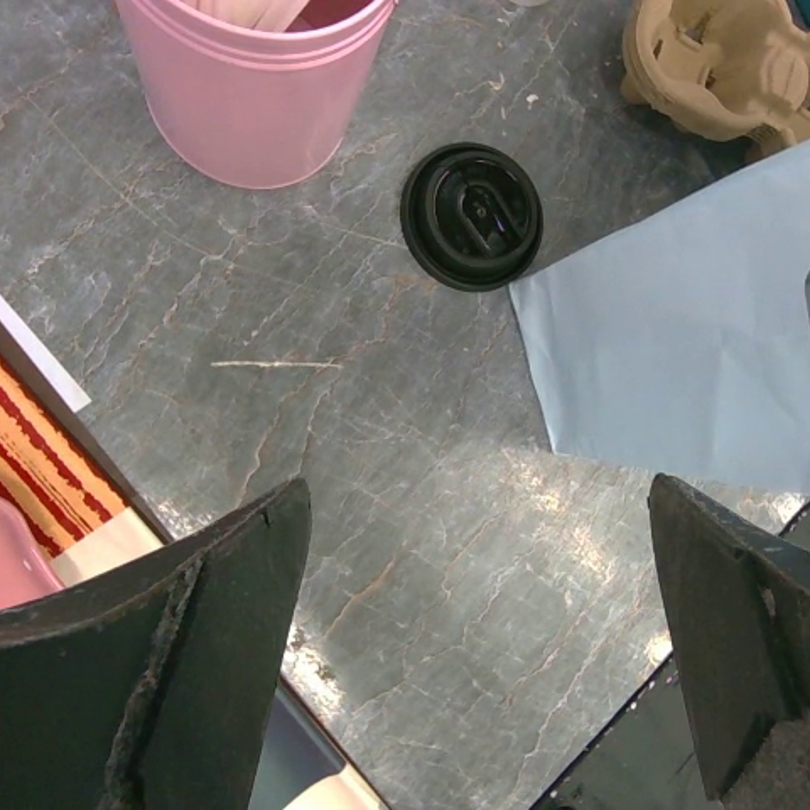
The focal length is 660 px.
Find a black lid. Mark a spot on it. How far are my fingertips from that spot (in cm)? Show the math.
Where the fingertips would meet: at (478, 489), depth ≈ 14.9 cm
Black lid: at (469, 203), depth ≈ 38.8 cm
Forward = object depth - fingertip depth = 38.8 - 14.9 = 23.9 cm
Right of the fingertips ≈ -0.7 cm
Down from the fingertips ≈ -13.8 cm
Total distance = √(forward² + right² + down²) = √(23.9² + (-0.7)² + (-13.8)²) = 27.6 cm
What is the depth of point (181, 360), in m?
0.351
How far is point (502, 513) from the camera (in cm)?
41.2
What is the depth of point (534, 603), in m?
0.419
